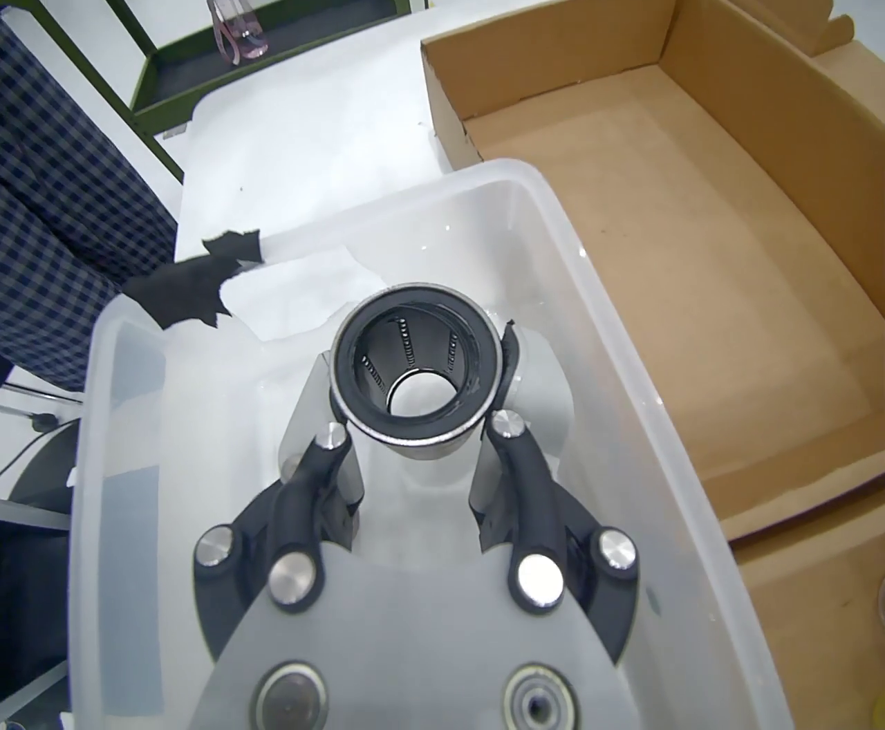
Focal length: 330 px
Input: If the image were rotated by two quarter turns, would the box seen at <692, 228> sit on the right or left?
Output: left
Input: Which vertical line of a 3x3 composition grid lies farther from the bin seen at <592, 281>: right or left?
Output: left
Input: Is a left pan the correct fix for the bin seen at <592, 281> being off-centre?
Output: no
